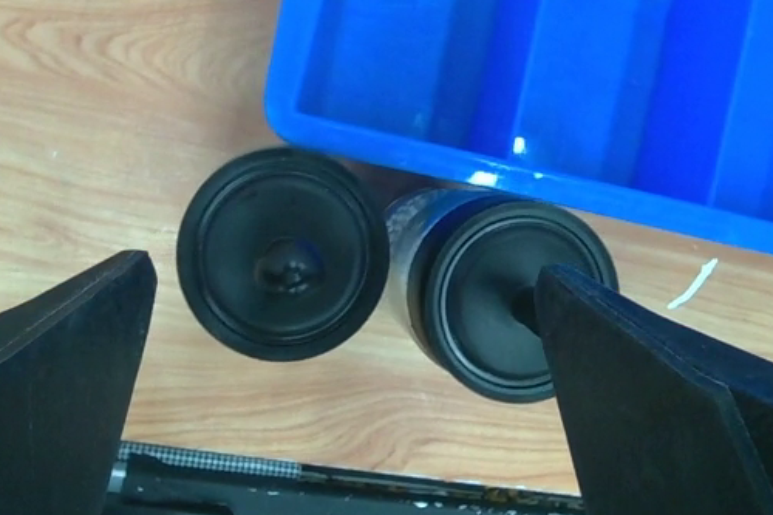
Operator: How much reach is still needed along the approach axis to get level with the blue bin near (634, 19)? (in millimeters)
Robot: Close to 186 mm.
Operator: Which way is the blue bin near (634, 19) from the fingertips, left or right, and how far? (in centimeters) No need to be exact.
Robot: It comes to 13 cm right.
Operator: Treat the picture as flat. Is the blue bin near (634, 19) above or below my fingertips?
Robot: In the picture, the blue bin near (634, 19) is above the fingertips.
